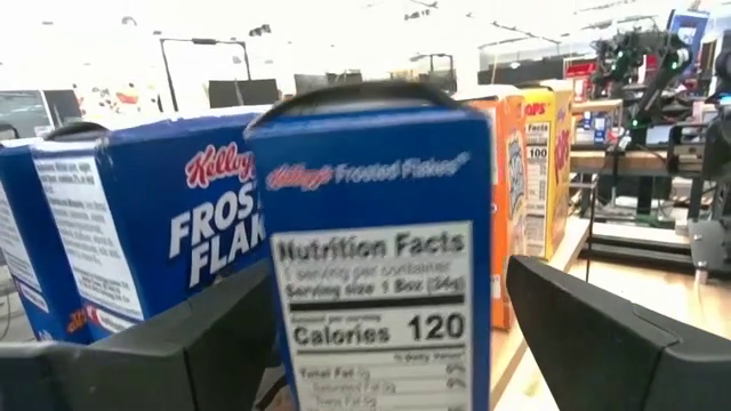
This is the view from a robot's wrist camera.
### From the viewpoint of this shot, is the surface at (313, 54) under 2 meters away?
A: Yes
B: No
B

### The surface at (238, 147) or the surface at (225, 309), which one's closer?
A: the surface at (238, 147)
B: the surface at (225, 309)
B

### Next, the distance between the surface at (543, 389) and the surface at (560, 91).
A: 0.06 meters
B: 0.13 meters
C: 0.27 meters
D: 0.03 meters
C

### Does the camera see the surface at (560, 91) at a greater distance than the surface at (543, 389)?
A: Yes
B: No
B

### Based on this photo, what's the distance between the surface at (85, 43) and the surface at (145, 169)?
A: 2.41 meters
B: 4.81 meters
B

### What's the length of the vector from the surface at (313, 54) to the surface at (238, 147)?
A: 4.76 meters
B: 1.39 meters
C: 2.57 meters
A

### depth from camera for the surface at (145, 169)
A: 0.09 meters
B: 0.13 meters
A

